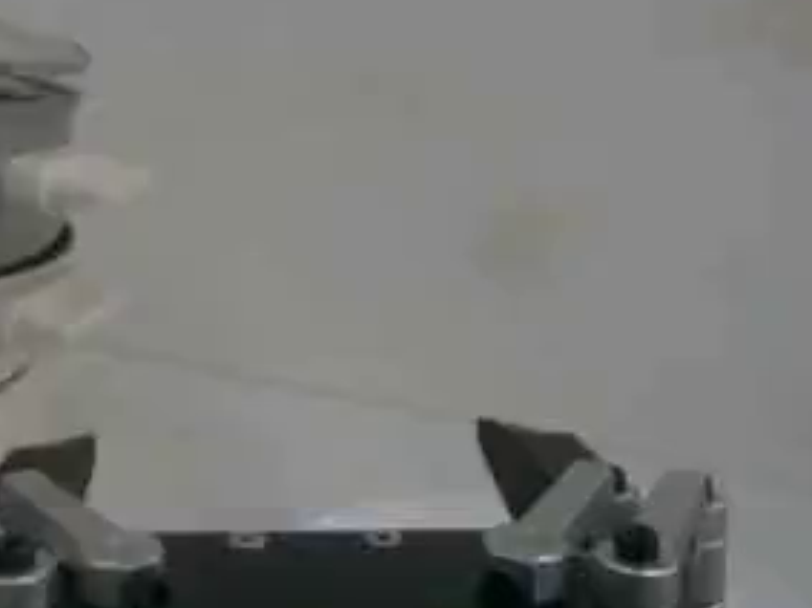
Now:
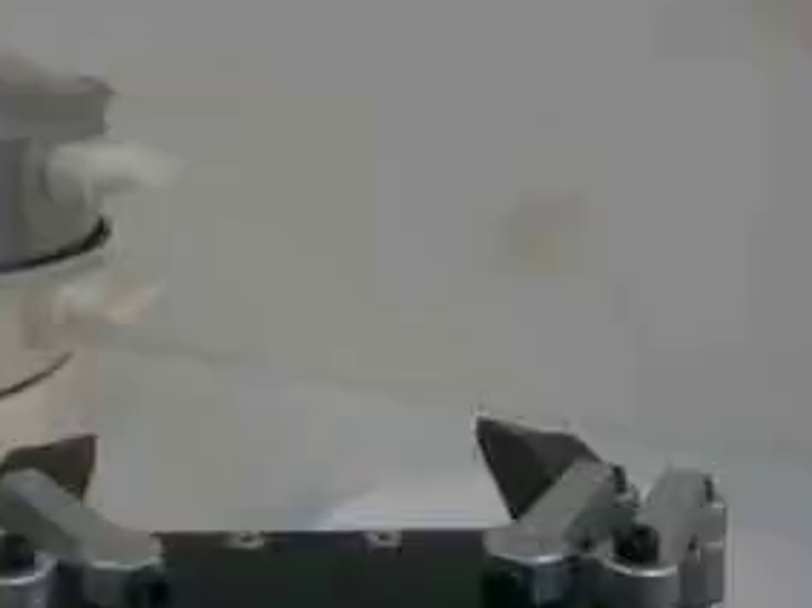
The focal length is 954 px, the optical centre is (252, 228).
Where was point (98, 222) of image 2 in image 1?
[62, 231]
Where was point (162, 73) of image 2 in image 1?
[137, 78]
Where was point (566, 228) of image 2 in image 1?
[540, 243]
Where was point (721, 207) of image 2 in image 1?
[695, 226]
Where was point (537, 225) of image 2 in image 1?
[512, 240]
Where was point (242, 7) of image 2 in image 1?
[219, 14]
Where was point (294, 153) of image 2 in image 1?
[268, 162]
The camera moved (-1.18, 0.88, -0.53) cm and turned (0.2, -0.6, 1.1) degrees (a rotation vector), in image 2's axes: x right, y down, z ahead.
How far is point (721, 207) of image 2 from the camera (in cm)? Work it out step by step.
Match in image 1: (695, 226)
Lens distortion: small
Corrected for the turn = (695, 226) rotated by (-0.2, 0.6, -1.1) degrees = (707, 221)
Shift in x = 707 - 721 = -14 px
Pixels from centre = 707 - 252 = 455 px
Depth = (focal length · move right - pixels from centre · move ahead) / shift = (954 · (-1.18) - 455 · (-0.53)) / (-14) = (-1125.72 - (-241.15)) / (-14) = -884.57 / (-14) = 63.2 cm
